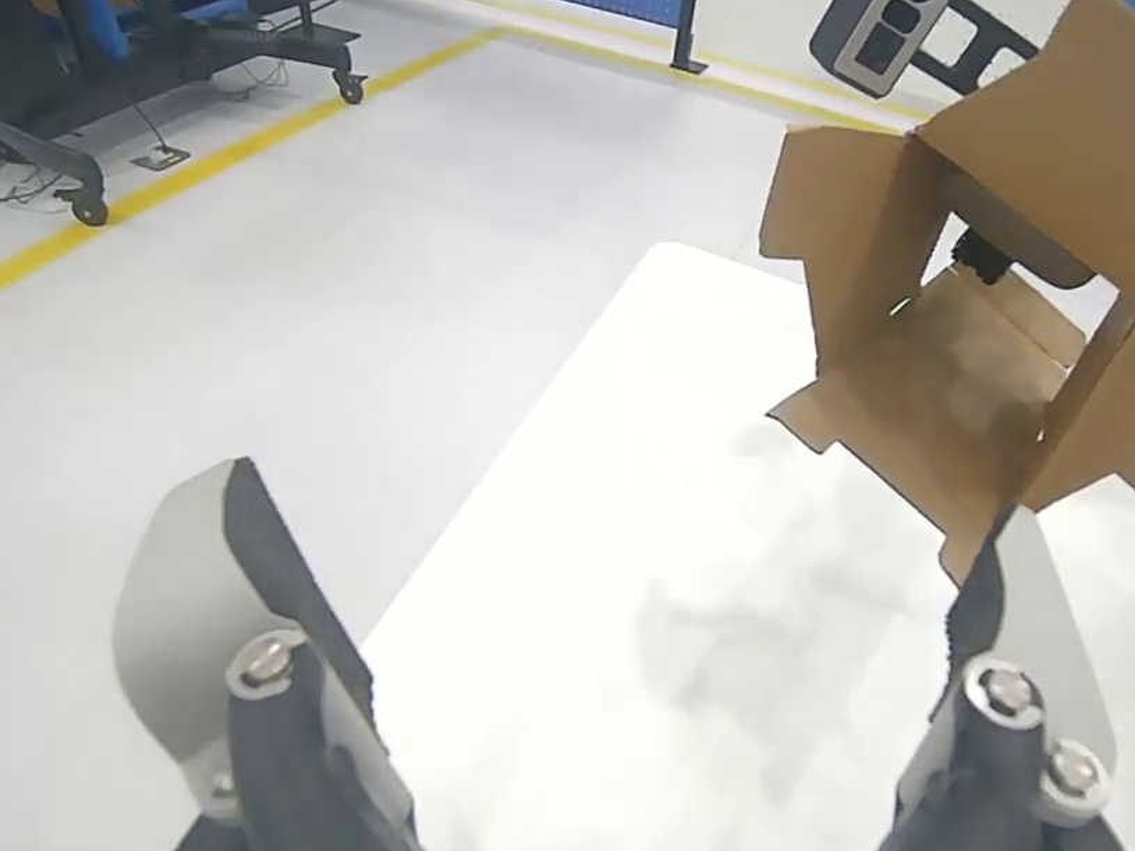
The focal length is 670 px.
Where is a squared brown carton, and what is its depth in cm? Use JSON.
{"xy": [965, 392], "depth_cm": 25.8}
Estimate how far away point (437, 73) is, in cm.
246.3
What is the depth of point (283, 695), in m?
0.072
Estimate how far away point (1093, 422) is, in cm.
18.1
